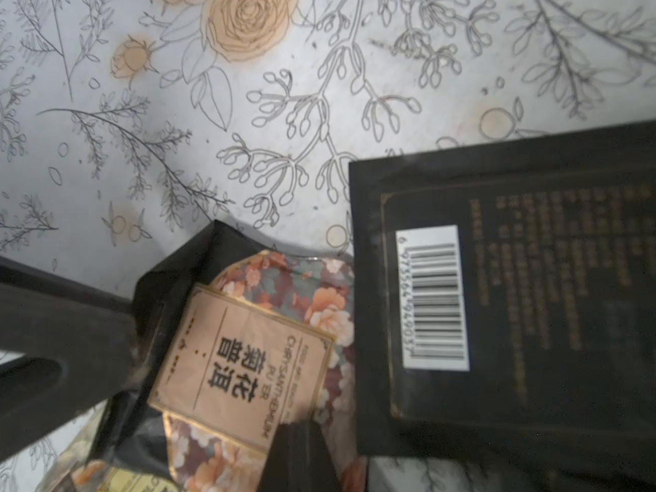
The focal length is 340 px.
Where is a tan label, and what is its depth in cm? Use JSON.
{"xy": [239, 378], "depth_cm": 10.1}
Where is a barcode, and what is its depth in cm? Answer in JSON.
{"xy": [428, 248], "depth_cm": 9.6}
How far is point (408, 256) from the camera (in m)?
0.097
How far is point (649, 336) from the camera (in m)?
0.076
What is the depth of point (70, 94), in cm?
15.4
